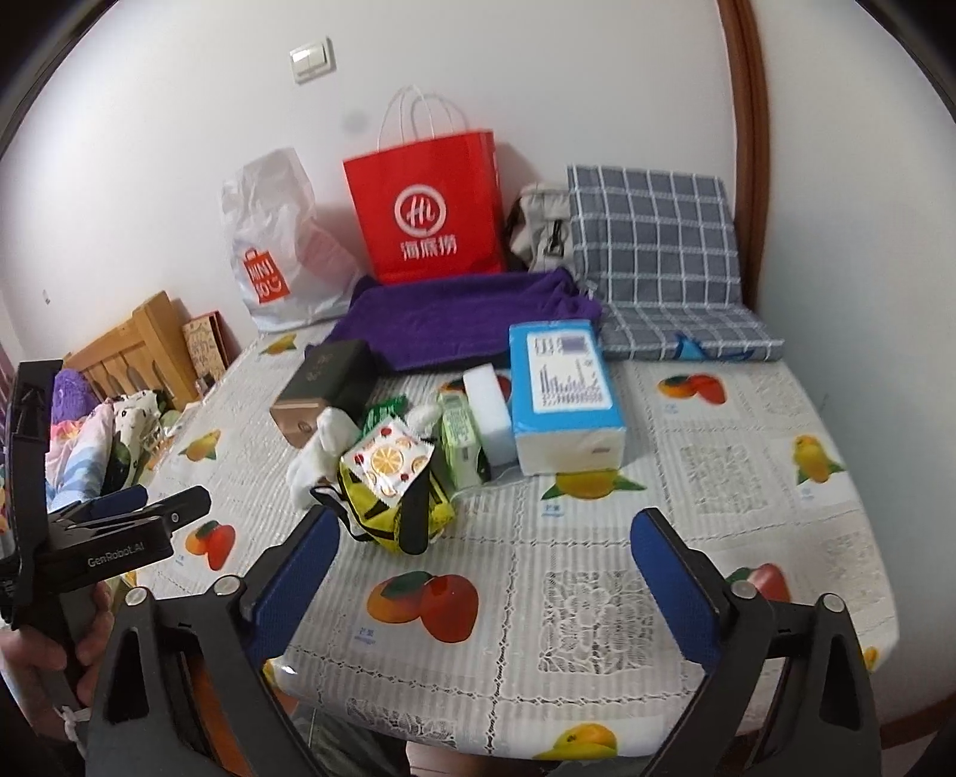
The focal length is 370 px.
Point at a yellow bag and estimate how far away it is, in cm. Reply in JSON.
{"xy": [388, 508], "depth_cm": 28.0}
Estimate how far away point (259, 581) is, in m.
0.066
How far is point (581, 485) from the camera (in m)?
0.298
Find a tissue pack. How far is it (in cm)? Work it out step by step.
Location: (564, 395)
Edge pixels: (511, 400), (615, 394)
Size in the image = √((615 − 511)² + (400 − 394)²) = 104 px
Actual size ≈ 8.7 cm
Depth = focal length × actual size / size in the image = 370 × 8.7 / 104 = 31.0 cm
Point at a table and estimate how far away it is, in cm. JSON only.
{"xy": [747, 419], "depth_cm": 31.9}
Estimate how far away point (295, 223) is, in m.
0.470
